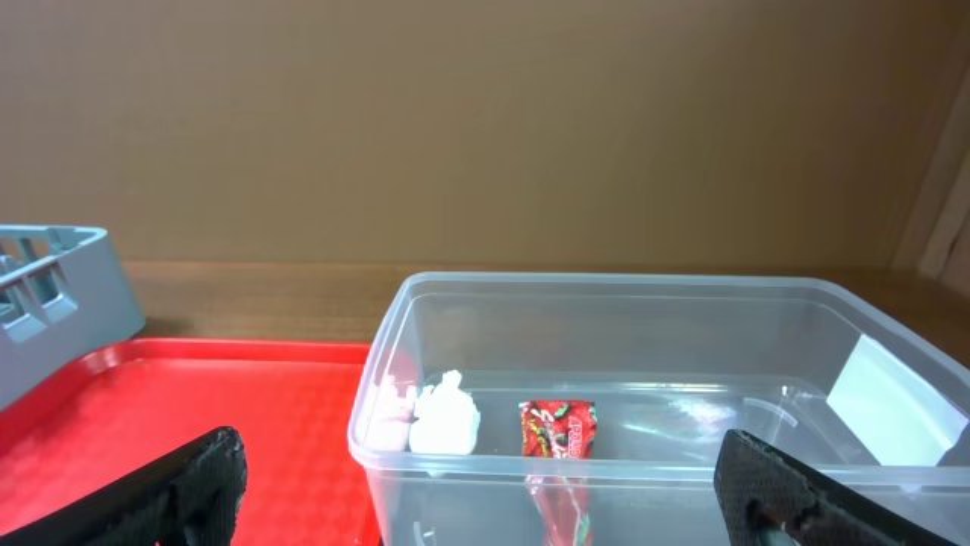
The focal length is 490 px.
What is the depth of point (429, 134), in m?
0.571
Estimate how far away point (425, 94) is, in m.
0.551
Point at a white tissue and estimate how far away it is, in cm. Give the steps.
Location: (446, 411)
Edge pixels: (414, 410), (479, 414)
Size in the image = sqrt((479 - 414)^2 + (414 - 410)^2) = 65 px
Actual size ≈ 4.7 cm
Depth = focal length * actual size / size in the image = 490 * 4.7 / 65 = 35.4 cm
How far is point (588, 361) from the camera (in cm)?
39.6
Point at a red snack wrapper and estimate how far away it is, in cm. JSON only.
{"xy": [556, 419], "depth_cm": 35.5}
